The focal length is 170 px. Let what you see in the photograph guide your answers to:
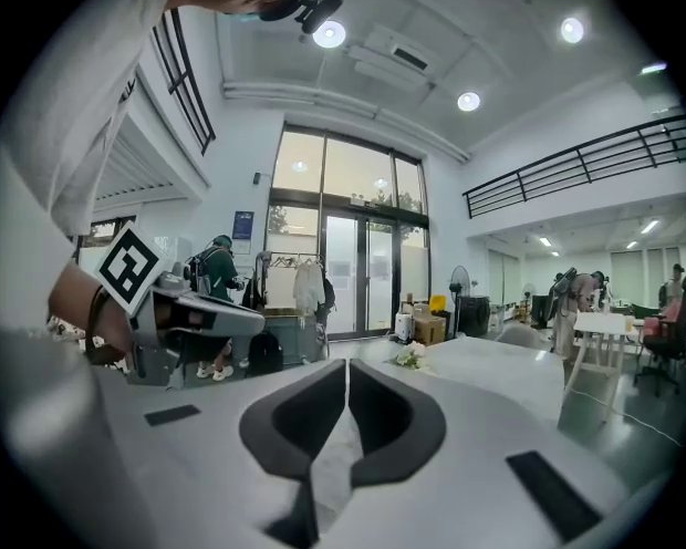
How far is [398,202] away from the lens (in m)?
3.55

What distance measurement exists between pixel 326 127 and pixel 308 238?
8.627 ft

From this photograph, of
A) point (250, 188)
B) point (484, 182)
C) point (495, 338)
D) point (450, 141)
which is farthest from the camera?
point (450, 141)

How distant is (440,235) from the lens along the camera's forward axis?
11.348 ft

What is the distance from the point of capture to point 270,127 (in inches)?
98.17

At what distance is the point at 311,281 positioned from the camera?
2.46m

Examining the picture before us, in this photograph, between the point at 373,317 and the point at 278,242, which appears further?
the point at 373,317

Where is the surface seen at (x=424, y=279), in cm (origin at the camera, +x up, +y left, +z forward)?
(-11.3, -187.8, 363.0)

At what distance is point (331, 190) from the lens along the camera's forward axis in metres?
3.03

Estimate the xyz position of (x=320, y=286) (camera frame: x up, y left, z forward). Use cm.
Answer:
(-16.9, 32.9, 240.9)

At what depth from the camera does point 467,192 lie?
12.110 ft

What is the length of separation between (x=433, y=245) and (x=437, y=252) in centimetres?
24.2

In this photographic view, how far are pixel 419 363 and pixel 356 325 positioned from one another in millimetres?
2580

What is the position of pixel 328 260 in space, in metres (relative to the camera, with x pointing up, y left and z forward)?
(0.247, 0.267, 2.975)

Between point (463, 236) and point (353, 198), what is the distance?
3.01 metres

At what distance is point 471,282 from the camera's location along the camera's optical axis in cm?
309.8

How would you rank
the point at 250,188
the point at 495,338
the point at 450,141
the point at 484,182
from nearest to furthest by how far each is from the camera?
the point at 250,188 → the point at 495,338 → the point at 484,182 → the point at 450,141

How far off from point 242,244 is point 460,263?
15.186 feet

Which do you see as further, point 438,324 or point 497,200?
point 497,200

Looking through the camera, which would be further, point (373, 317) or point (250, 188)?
point (373, 317)

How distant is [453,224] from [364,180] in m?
2.42

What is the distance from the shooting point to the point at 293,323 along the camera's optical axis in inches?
82.84

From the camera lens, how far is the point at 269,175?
2484 millimetres
